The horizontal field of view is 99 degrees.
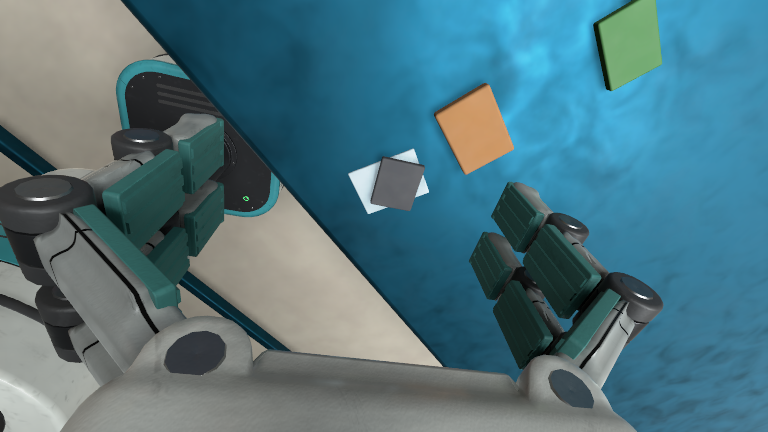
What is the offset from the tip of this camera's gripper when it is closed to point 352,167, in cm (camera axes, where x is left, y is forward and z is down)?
(2.7, 22.4, -4.8)

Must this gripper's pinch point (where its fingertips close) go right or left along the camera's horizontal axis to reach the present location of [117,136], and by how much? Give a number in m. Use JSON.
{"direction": "left", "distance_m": 0.067}

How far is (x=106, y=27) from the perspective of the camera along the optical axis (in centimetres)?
99.8

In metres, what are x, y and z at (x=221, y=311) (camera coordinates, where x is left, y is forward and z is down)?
(0.793, 1.599, 0.466)

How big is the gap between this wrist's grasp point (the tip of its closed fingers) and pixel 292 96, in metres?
0.23

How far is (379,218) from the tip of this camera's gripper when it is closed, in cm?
26.4

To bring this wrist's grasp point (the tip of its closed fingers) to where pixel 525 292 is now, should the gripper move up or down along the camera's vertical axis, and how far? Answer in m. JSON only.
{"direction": "down", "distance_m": 0.037}

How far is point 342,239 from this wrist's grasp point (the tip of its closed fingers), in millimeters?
284

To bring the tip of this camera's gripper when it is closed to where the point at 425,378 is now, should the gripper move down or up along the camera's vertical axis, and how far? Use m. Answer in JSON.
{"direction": "down", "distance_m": 0.035}

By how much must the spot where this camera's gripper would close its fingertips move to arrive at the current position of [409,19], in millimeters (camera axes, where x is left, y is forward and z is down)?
(-32, 149, -171)

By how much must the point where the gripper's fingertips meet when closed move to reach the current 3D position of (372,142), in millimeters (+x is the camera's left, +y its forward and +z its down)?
(4, 209, -73)

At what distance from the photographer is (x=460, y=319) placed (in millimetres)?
525

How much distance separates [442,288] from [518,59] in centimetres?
31.1

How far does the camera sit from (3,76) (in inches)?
41.48

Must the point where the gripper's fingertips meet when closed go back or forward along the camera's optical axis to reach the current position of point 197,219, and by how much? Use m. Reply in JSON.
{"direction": "back", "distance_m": 0.030}

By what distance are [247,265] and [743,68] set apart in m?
1.61

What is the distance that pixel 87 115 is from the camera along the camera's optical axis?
1132 mm

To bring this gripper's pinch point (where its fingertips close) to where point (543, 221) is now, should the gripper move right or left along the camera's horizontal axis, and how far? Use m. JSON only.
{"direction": "right", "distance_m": 0.070}

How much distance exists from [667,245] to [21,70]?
1.74m

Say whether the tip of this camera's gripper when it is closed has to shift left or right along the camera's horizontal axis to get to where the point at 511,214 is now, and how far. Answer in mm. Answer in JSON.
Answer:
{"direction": "right", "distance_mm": 63}
